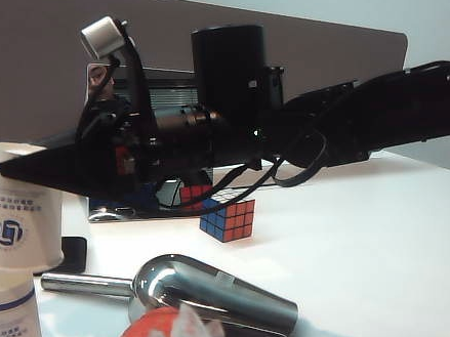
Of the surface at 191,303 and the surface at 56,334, the surface at 56,334 is lower.
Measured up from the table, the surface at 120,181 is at 17.2 centimetres.
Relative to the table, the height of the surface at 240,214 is 3.8 centimetres.
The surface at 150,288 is 3.7 centimetres above the table.
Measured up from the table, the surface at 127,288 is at 2.0 centimetres.
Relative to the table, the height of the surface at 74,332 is 0.0 centimetres.
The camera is 27.2 centimetres above the table.
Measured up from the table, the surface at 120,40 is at 26.6 centimetres.
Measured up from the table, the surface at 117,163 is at 18.5 centimetres.
